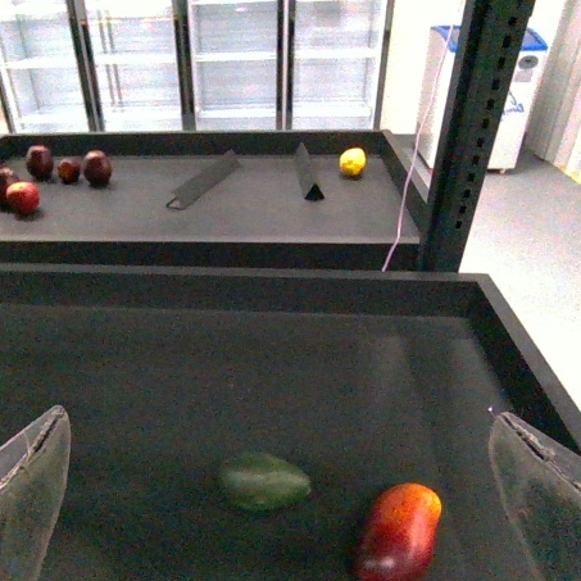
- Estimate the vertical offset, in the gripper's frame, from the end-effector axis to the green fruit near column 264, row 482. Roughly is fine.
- down: 34 cm
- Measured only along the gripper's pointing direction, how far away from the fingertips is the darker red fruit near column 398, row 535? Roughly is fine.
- 22 cm
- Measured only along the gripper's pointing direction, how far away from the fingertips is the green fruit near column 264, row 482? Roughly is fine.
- 29 cm
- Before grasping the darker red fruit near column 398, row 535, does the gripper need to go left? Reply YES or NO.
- NO
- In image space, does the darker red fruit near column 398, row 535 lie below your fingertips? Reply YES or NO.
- YES
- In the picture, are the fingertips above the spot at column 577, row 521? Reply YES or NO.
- YES
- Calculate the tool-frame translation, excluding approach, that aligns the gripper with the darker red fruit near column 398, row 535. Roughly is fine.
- right: 14 cm and down: 33 cm
